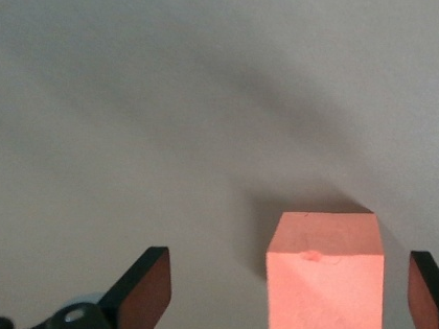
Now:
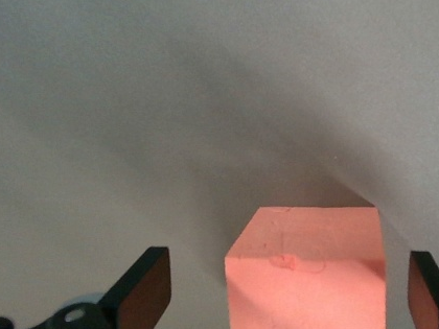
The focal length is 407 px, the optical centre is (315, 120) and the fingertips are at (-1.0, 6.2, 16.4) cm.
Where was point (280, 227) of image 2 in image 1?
[303, 228]
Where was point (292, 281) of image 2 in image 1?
[316, 270]
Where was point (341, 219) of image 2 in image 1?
[348, 223]
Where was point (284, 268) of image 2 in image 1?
[311, 261]
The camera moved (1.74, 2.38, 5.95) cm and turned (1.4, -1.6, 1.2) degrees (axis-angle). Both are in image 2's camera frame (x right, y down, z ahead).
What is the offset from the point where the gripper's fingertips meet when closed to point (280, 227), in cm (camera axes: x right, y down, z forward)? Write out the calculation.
In image 1: (303, 228)
Lens distortion: small
Without the rotation = (303, 228) rotated by (-1.4, 1.6, -1.2) degrees = (317, 239)
Disparity in x = 317 - 280 = 37 px
Pixels from centre = 317 - 315 = 2 px
Depth = (focal length * move right - pixels from centre * move ahead) / disparity = (407 * 1.74 - 2 * 5.95) / 37 = (708.18 - 11.9) / 37 = 696.28 / 37 = 18.8 cm
Right of the camera = (x - centre x) * depth / focal length = (280 - 315) * 18.8 / 407 = -1.6 cm
Down from the camera = (y - centre y) * depth / focal length = (227 - 120) * 18.8 / 407 = 4.9 cm
Offset = (right, down, depth) - fingertips = (-1.6, 4.9, 18.8) - (-1.0, 6.2, 16.4) = (-0.6, -1.3, 2.4) cm
Between the fingers? no
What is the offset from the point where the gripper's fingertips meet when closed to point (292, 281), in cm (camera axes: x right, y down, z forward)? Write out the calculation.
In image 1: (316, 270)
Lens distortion: small
Without the rotation = (316, 270) rotated by (-1.4, 1.6, -1.2) degrees = (331, 281)
Disparity in x = 331 - 292 = 39 px
Pixels from centre = 331 - 315 = 16 px
Depth = (focal length * move right - pixels from centre * move ahead) / disparity = (407 * 1.74 - 16 * 5.95) / 39 = (708.18 - 95.2) / 39 = 612.98 / 39 = 15.7 cm
Right of the camera = (x - centre x) * depth / focal length = (292 - 315) * 15.7 / 407 = -0.9 cm
Down from the camera = (y - centre y) * depth / focal length = (281 - 120) * 15.7 / 407 = 6.2 cm
Offset = (right, down, depth) - fingertips = (-0.9, 6.2, 15.7) - (-1.0, 6.2, 16.4) = (0.1, 0.0, -0.7) cm
Between the fingers? yes
